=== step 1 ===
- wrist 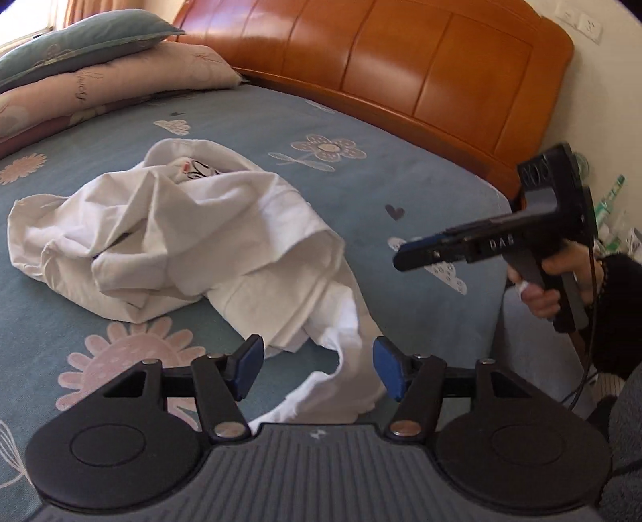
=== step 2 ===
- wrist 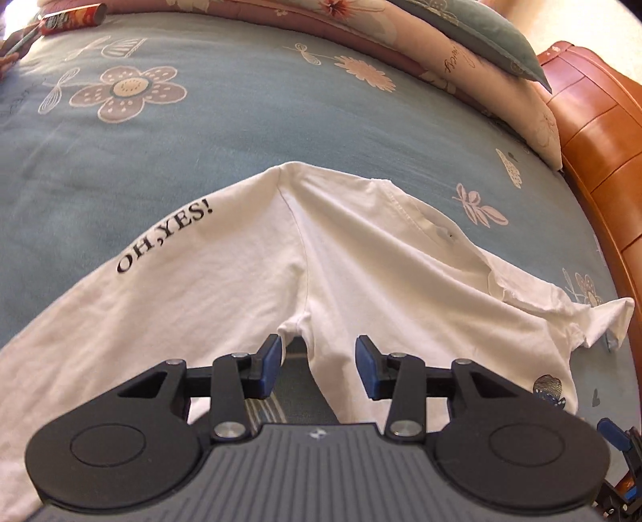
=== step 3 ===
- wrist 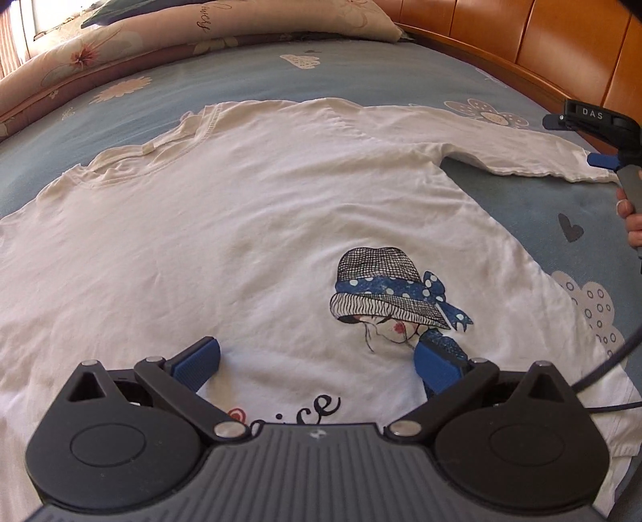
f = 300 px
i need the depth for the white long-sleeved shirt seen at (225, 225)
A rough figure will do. About 20 cm
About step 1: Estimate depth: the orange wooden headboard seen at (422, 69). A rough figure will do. About 69 cm
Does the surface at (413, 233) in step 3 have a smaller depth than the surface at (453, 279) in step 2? Yep
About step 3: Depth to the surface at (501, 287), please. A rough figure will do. About 17 cm
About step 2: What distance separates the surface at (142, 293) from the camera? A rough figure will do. About 18 cm
